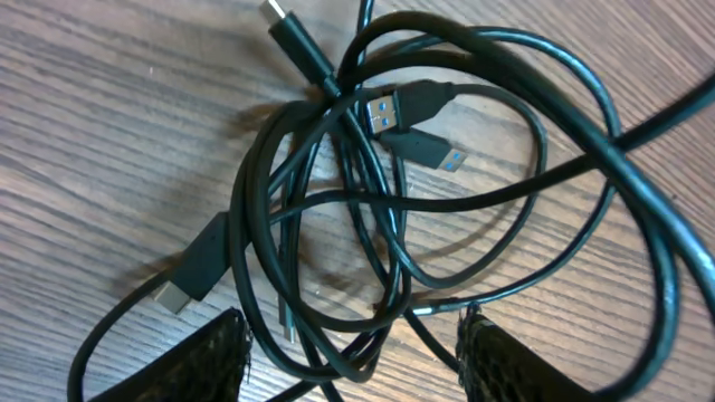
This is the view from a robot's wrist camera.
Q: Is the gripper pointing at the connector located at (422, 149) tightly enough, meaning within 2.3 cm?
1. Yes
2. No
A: 2. No
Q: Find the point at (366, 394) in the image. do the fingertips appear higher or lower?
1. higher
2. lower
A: 1. higher
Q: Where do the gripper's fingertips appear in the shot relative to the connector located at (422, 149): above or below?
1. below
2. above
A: 1. below
